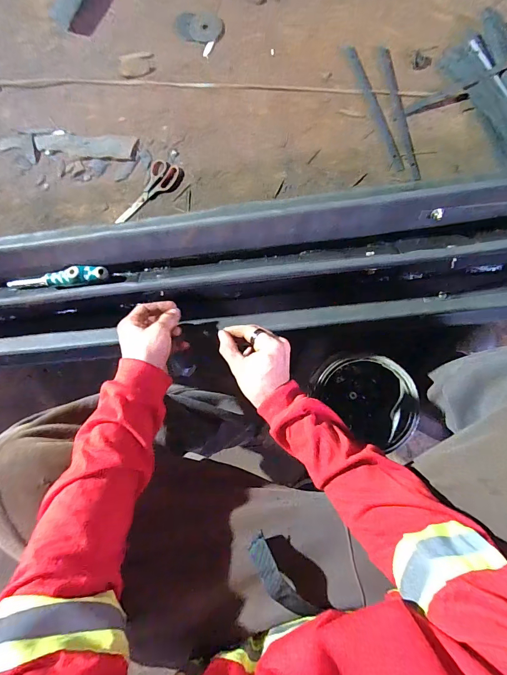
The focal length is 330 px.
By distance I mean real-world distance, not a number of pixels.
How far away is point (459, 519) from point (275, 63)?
98.5 cm

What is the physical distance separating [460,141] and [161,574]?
980 mm

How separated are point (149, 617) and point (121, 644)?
3.70 inches

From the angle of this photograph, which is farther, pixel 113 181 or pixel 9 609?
pixel 113 181

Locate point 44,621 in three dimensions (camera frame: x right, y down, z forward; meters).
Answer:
(-0.154, 0.209, 0.243)

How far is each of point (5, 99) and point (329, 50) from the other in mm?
843

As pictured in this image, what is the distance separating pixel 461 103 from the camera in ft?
2.42

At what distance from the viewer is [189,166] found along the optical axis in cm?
81.0

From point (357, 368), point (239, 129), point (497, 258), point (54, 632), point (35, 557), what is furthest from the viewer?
point (239, 129)

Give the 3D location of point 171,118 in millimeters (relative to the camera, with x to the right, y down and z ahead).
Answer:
(-204, -547, 821)

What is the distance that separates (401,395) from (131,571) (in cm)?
50.1

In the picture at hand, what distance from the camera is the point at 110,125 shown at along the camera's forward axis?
0.85 meters

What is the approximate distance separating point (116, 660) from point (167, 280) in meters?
0.37

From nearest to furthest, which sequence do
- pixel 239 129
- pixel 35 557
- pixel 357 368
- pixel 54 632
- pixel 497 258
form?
1. pixel 54 632
2. pixel 35 557
3. pixel 497 258
4. pixel 357 368
5. pixel 239 129

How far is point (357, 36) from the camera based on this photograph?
80.2 centimetres

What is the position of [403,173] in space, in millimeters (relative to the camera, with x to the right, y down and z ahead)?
(344, -377, 753)

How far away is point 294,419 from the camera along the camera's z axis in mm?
379

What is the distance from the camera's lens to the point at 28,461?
0.34 m

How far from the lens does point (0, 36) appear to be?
0.90 m

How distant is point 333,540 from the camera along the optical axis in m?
0.37

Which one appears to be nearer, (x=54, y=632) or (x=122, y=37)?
(x=54, y=632)

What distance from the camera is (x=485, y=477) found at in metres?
0.31

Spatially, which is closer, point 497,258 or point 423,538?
point 423,538
